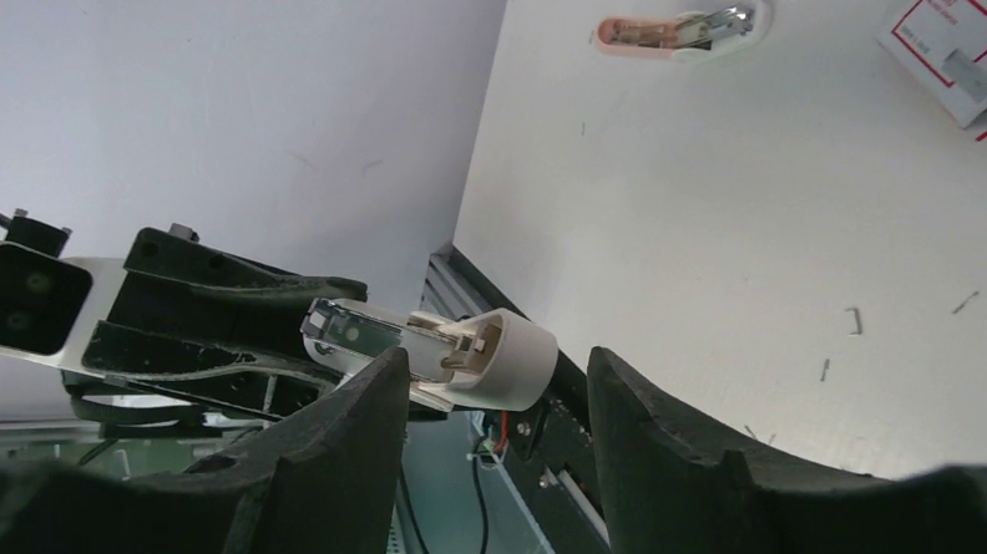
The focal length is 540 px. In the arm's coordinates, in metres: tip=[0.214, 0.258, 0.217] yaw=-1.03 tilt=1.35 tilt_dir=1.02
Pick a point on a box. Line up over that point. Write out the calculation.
Box: pixel (956, 35)
Where the gripper would land: (919, 363)
Gap right in the picture ≈ 0.036 m
Gap up in the picture ≈ 0.137 m
Picture right, in the arm's axes = (cos(yaw), sin(yaw)) = (cos(-1.03), sin(-1.03)) = (0.515, -0.857)
Picture up, in the arm's axes = (-sin(yaw), cos(yaw)) = (0.857, 0.515)
Move = gap right × picture right + gap up × picture up = 0.036 × (0.515, -0.857) + 0.137 × (0.857, 0.515) = (0.136, 0.040) m
Target = tip + move = (0.214, 0.258) + (0.136, 0.040) = (0.350, 0.298) m
Length of the move = √(0.136² + 0.040²) = 0.142 m
Lined up before moving (within 0.02 m)? 0.142 ≥ 0.02, so no
